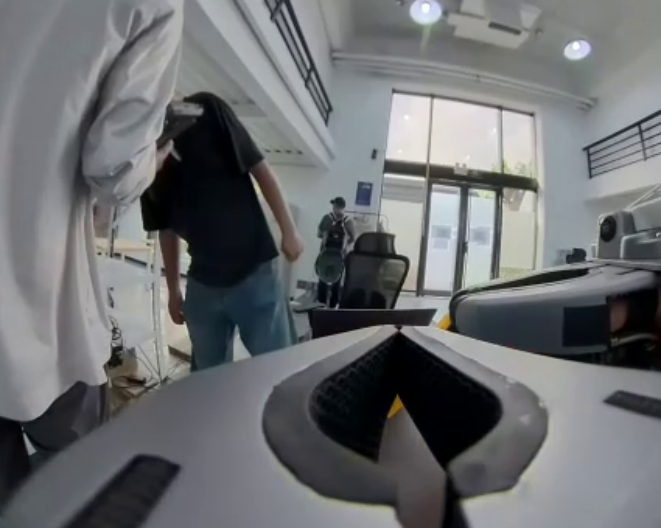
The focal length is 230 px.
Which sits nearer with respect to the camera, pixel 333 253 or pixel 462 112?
pixel 333 253

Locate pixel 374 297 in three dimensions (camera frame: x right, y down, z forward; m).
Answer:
(0.281, 0.227, 1.562)

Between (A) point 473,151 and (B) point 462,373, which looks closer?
(B) point 462,373

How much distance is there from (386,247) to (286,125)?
7.064 ft

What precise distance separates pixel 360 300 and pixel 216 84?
2.841 meters

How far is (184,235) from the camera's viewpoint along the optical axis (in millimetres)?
828

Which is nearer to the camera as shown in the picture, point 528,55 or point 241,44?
point 241,44

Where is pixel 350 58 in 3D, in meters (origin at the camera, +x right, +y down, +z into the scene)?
(0.166, -4.174, 3.698)

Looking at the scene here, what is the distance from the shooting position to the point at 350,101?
13.642ft

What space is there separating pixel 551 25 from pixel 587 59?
1403 millimetres

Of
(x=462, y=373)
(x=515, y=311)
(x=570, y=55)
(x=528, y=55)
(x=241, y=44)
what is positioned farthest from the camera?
(x=528, y=55)

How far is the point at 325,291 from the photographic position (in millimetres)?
3116

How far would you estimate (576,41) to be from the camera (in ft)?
4.627

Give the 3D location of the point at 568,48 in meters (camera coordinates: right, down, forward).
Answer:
(4.131, -3.836, 1.632)

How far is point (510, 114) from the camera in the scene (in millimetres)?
3517

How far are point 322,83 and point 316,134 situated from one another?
1.237 meters

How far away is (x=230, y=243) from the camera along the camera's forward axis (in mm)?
825

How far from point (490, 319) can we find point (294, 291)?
4692 mm

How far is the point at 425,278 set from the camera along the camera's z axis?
4443 millimetres

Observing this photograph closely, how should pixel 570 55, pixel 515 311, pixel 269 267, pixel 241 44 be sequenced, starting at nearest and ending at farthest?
pixel 515 311 → pixel 269 267 → pixel 241 44 → pixel 570 55

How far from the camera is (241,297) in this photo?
890 mm

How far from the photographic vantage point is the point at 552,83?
8.505 ft

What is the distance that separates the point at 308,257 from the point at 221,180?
3872 millimetres
